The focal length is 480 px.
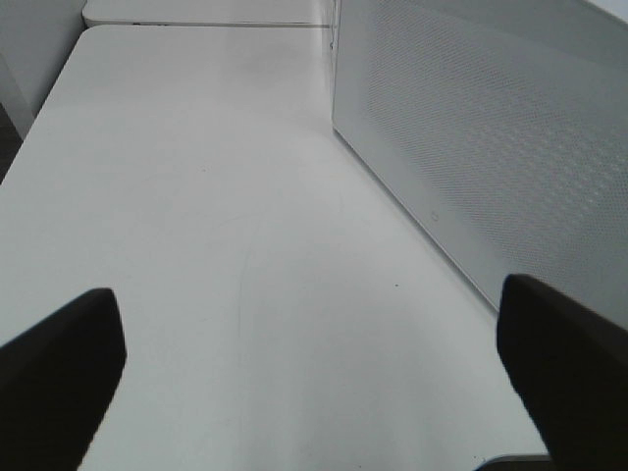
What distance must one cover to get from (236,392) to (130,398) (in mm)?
77

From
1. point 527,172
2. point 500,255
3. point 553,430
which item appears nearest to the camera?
point 553,430

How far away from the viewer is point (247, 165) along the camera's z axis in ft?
1.706

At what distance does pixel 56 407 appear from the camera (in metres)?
0.092

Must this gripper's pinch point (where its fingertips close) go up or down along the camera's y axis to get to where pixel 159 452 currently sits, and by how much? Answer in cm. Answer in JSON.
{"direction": "down", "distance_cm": 13.2}

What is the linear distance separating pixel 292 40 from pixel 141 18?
8.89 inches

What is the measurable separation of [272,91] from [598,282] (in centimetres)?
42.6

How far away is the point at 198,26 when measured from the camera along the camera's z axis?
703mm

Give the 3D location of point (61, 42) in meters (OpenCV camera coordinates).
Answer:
(-0.331, -0.226, 0.646)

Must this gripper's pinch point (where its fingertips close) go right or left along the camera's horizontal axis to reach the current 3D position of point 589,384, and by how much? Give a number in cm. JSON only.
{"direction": "right", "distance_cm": 5.0}

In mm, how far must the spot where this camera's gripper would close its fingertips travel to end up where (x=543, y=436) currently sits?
55

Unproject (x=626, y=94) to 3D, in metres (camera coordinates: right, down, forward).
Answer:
(0.157, -0.060, 0.244)

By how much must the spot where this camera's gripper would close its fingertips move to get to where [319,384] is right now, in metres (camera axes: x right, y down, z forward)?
(0.006, 0.097, 0.248)

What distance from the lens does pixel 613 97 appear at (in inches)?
9.87

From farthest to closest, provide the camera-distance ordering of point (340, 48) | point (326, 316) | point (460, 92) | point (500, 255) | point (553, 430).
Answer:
1. point (340, 48)
2. point (326, 316)
3. point (500, 255)
4. point (460, 92)
5. point (553, 430)

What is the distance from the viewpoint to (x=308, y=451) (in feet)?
1.110

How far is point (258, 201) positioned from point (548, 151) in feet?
0.899

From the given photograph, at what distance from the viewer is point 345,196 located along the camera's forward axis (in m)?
0.494

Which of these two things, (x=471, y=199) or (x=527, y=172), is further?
(x=471, y=199)

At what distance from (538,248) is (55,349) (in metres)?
0.318

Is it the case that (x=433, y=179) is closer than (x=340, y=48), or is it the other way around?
(x=433, y=179)

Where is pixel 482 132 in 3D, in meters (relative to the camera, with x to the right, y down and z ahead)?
(0.121, -0.058, 0.346)

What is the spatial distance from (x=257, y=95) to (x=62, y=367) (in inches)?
21.10

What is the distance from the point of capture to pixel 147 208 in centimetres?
47.7

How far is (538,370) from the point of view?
10.6 centimetres

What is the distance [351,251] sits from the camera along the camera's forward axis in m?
0.450

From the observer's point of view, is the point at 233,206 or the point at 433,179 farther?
the point at 233,206
